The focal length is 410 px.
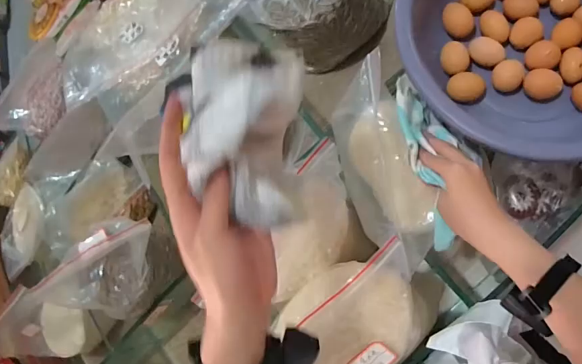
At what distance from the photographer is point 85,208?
29.61 inches

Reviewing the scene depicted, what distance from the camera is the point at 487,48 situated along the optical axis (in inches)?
19.78

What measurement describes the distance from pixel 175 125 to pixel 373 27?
21.11 inches

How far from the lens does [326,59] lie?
0.715 meters

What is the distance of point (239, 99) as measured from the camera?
10.87 inches

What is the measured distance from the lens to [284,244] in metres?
0.529

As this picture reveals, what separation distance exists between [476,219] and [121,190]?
0.661m

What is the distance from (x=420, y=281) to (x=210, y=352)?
0.385 metres

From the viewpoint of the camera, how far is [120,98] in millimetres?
733

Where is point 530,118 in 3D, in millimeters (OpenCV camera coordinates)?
(317, -87, 482)

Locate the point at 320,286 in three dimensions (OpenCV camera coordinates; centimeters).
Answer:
(3.3, 13.1, 51.3)

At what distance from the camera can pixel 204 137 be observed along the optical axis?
0.887ft

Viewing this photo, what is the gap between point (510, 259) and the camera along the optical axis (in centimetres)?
35.8

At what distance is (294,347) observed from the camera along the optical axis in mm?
339

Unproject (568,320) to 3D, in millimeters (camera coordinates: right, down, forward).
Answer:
(249, 137, 307)
